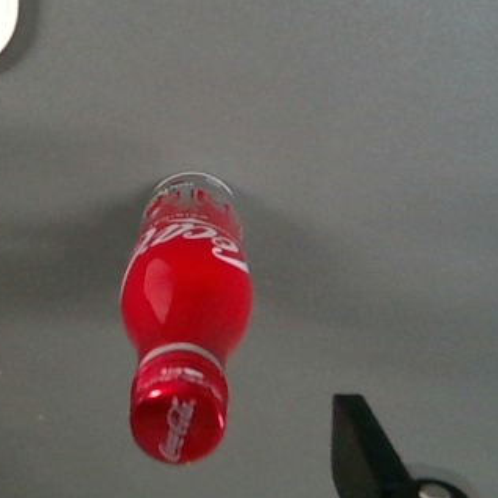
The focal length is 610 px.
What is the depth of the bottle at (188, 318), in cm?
22.1
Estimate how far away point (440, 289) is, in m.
0.35
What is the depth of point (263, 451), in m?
0.38
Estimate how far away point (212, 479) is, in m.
0.39
